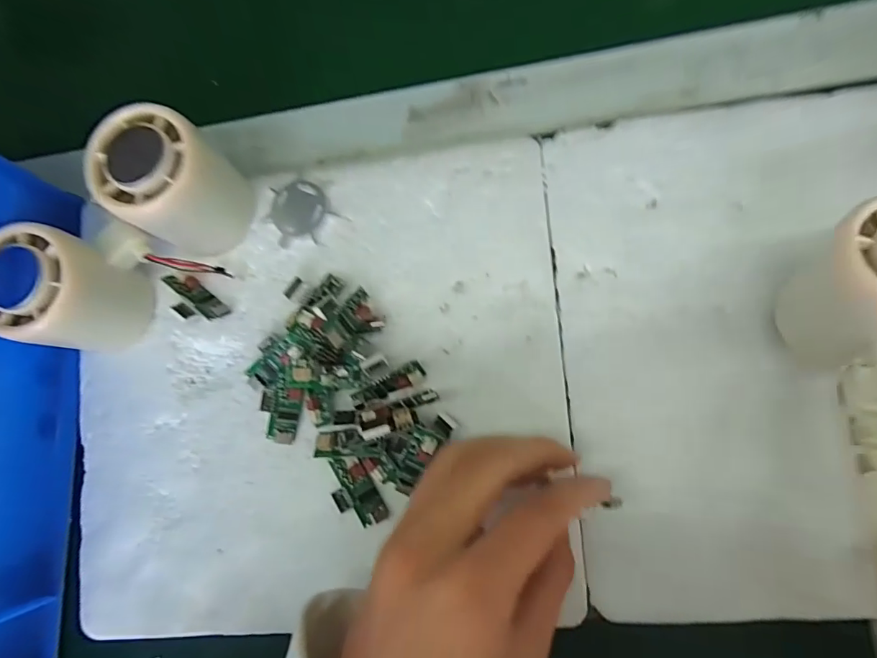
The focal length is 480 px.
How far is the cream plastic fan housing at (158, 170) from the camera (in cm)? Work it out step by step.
Opposite edges: (90, 136), (253, 218)
Real size ≈ 9.3 cm
Apparent size = √((253 - 90)² + (218 - 136)²) = 182 px
Depth = focal length × real size / apparent size = 480 × 9.3 / 182 = 24.5 cm
